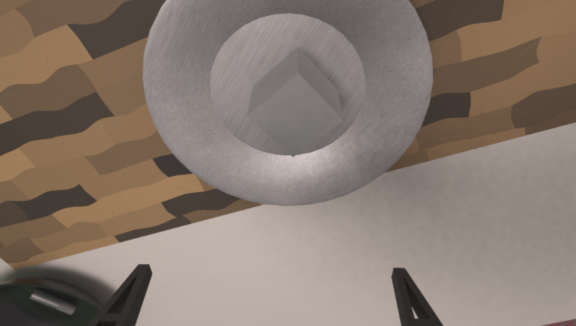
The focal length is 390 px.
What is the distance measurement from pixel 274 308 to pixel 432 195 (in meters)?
0.215

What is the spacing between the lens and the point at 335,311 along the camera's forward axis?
0.429 meters

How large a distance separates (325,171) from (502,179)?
14.7 centimetres

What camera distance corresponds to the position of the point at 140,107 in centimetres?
27.6

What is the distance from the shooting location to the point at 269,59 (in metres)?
0.250

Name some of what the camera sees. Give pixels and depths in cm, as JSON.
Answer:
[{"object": "plate", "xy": [248, 42], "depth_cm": 24.3}, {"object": "battery", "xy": [53, 301], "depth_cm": 40.0}]

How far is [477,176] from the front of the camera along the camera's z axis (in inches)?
12.30

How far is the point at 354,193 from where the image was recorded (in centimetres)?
32.4

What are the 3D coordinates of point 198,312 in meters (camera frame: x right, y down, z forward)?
(-0.100, 0.167, 0.432)

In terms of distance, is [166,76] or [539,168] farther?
[539,168]

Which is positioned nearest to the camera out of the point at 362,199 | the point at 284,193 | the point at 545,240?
the point at 284,193

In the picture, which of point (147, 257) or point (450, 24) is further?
point (147, 257)

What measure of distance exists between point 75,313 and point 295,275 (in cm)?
25.1

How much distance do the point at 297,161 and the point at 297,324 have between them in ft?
0.781

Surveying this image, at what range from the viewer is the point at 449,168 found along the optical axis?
1.011 feet

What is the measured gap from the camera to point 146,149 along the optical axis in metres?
0.298

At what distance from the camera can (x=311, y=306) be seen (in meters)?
0.424

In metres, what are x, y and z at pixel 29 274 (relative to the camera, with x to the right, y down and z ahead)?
(-0.262, 0.113, 0.393)
